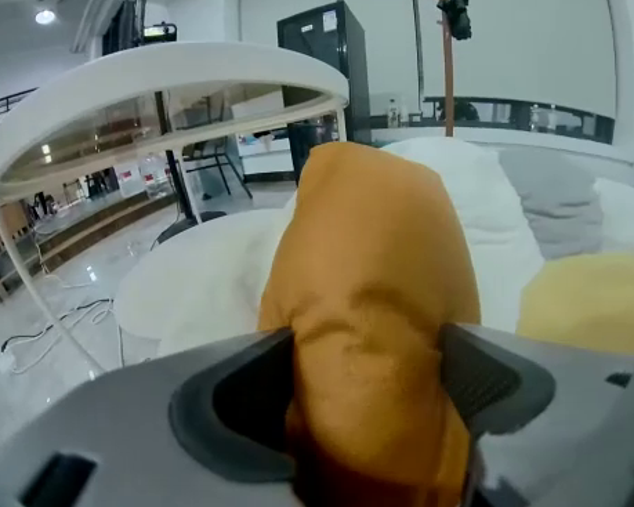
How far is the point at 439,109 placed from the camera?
1.167m

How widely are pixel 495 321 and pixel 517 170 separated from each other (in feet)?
1.176

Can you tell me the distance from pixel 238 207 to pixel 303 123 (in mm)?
712

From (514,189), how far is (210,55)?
517 mm

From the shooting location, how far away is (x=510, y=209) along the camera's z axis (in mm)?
282

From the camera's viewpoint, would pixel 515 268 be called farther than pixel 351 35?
No

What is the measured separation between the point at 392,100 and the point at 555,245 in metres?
1.513

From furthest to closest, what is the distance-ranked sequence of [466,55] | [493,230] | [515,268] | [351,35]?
[466,55]
[351,35]
[493,230]
[515,268]

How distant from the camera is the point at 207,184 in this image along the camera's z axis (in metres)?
1.764

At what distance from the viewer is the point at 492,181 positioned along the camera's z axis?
0.978ft

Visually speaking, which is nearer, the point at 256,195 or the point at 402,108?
the point at 402,108

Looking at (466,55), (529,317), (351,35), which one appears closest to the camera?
(529,317)

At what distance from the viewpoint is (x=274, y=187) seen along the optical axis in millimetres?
1748

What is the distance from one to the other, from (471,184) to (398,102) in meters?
1.347

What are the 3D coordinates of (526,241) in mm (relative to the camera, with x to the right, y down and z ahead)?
(383, -11, 265)

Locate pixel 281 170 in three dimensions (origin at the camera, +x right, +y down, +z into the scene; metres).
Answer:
(-0.360, -0.774, 1.905)

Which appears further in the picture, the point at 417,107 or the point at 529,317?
the point at 417,107

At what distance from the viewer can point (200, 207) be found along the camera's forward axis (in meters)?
1.600

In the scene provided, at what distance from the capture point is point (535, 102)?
72.8cm

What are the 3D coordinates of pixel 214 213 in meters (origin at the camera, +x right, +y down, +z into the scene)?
(-0.638, -0.233, 1.262)

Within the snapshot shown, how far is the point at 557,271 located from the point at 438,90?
1.569 metres

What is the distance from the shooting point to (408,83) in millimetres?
1140

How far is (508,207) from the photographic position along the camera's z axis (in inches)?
11.13
